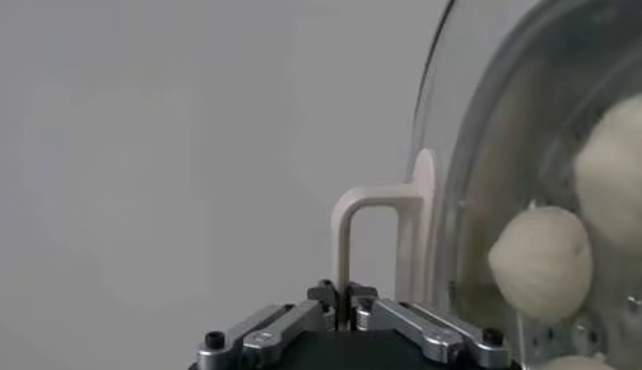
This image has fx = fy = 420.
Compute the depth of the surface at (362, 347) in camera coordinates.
15.7 centimeters.

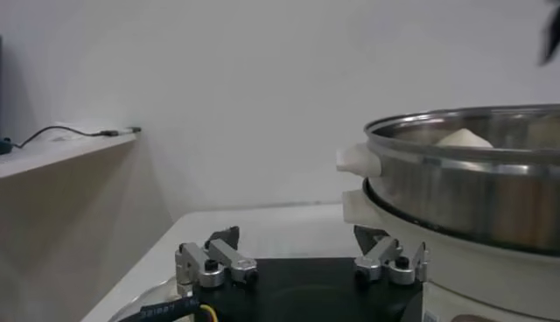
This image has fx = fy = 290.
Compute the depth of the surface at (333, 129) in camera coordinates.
64.7 centimeters.

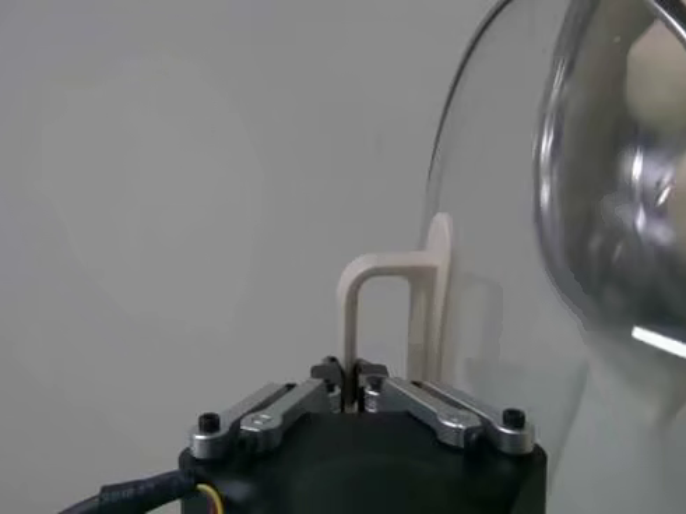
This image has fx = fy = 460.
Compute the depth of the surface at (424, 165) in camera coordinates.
54.0 centimeters.

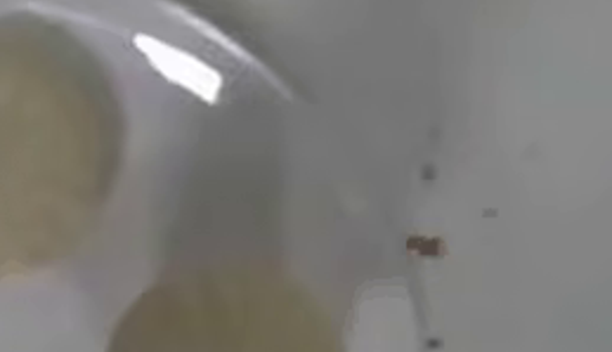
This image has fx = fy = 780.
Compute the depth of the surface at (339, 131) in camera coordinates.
34.3 centimeters.

